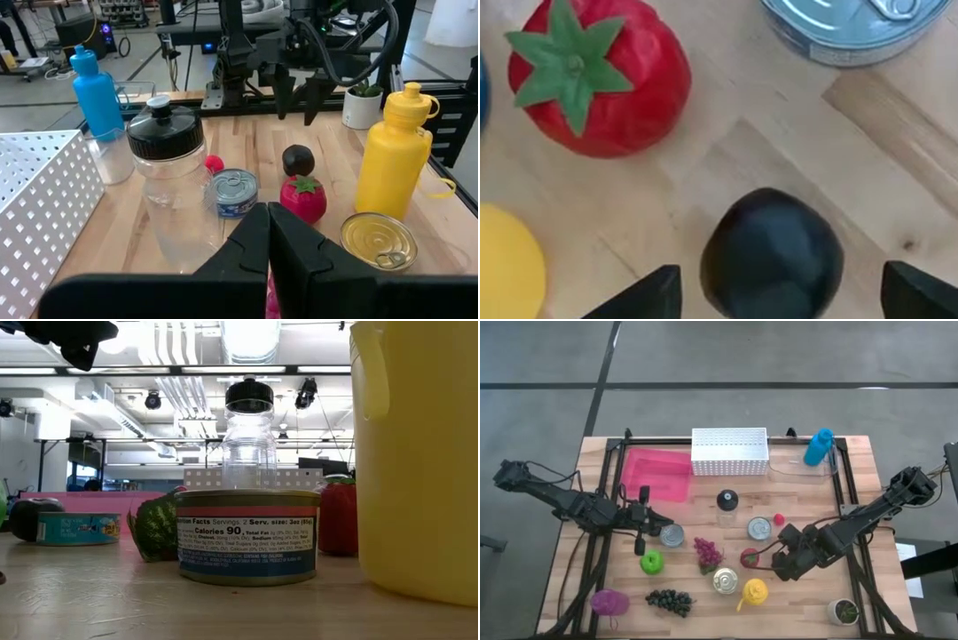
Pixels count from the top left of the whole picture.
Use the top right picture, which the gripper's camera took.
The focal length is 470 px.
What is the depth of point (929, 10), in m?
0.171
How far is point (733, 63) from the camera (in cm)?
21.2
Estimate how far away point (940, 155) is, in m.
0.202
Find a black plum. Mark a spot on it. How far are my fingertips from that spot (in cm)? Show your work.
Where the fingertips would meet: pixel (793, 289), depth ≈ 10.9 cm
Black plum: pixel (771, 262), depth ≈ 16.1 cm
Ahead = object depth − fingertip depth = 16.1 − 10.9 = 5.2 cm
Right of the fingertips ≈ -0.2 cm
Down from the fingertips ≈ 0.0 cm
Total distance = √(ahead² + right² + down²) = √(5.2² + (-0.2)² + 0.0²) = 5.2 cm
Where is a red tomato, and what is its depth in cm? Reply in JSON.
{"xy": [598, 71], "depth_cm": 15.8}
